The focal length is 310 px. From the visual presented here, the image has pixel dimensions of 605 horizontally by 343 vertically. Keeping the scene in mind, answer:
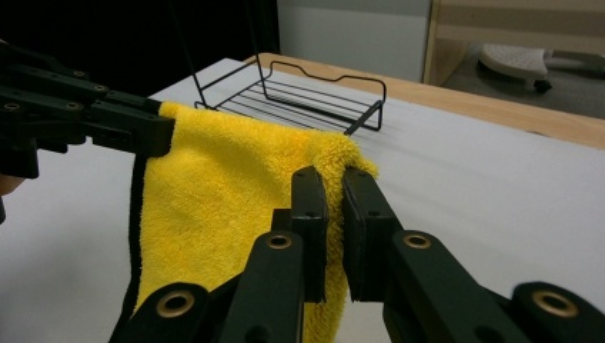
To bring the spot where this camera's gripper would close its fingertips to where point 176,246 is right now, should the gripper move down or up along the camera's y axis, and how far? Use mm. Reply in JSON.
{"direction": "down", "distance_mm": 34}

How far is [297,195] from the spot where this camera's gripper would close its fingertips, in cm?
2.8

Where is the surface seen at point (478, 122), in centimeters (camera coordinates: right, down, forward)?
(21.4, -5.9, 37.3)

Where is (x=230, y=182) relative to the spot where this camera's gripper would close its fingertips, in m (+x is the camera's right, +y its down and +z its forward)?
(-0.046, -0.001, 0.051)

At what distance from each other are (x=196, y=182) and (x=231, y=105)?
0.343 meters

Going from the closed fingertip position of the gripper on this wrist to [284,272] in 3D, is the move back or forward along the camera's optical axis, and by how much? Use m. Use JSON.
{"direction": "back", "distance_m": 0.054}

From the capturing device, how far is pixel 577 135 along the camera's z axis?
359 mm

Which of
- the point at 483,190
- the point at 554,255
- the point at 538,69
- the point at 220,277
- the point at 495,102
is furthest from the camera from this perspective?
the point at 538,69

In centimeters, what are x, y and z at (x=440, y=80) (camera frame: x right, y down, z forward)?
(72.1, -47.1, 160.9)

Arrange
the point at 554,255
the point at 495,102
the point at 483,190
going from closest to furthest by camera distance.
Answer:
the point at 554,255, the point at 483,190, the point at 495,102

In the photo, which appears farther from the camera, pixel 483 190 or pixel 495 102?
pixel 495 102

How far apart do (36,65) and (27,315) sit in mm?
205

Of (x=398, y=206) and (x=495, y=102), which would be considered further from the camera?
(x=495, y=102)

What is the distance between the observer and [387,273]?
76 mm

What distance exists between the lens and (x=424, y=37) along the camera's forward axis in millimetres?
1354

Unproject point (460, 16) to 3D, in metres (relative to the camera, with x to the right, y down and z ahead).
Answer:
(0.646, -0.631, 1.256)

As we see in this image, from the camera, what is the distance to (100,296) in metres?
0.257

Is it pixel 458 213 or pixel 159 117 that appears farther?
pixel 458 213

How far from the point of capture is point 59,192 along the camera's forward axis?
37.4cm

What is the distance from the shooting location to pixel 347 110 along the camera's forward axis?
430mm

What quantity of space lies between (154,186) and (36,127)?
0.189 ft

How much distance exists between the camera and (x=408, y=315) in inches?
2.57

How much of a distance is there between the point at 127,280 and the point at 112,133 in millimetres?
161

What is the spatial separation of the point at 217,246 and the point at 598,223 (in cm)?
29.9

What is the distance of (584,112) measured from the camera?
4.331 feet

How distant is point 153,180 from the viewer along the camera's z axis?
0.172 m
